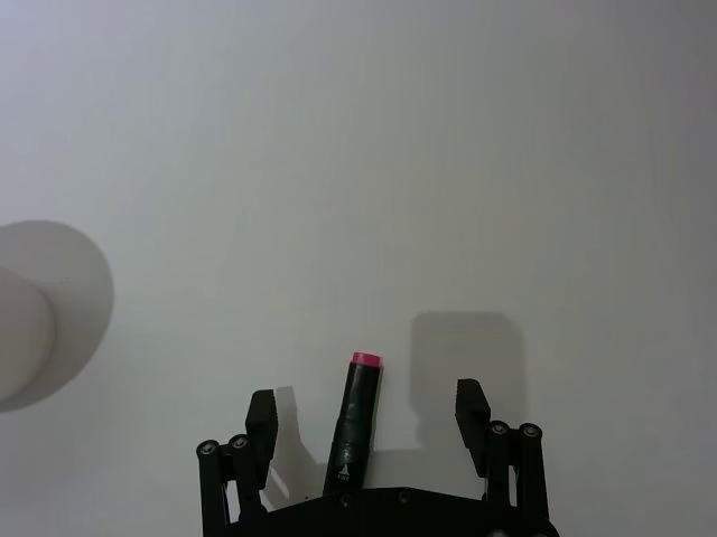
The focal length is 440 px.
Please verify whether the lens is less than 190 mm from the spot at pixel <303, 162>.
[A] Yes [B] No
[B] No
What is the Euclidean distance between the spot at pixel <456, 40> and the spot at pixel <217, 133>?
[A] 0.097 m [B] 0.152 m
[B] 0.152 m
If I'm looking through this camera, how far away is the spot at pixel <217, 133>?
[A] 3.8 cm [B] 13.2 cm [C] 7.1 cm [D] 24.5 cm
[D] 24.5 cm
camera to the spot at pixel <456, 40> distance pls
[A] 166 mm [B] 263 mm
[B] 263 mm
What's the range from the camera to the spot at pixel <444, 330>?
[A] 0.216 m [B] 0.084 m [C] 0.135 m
[A] 0.216 m
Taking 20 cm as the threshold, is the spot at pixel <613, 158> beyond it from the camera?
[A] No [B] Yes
[B] Yes
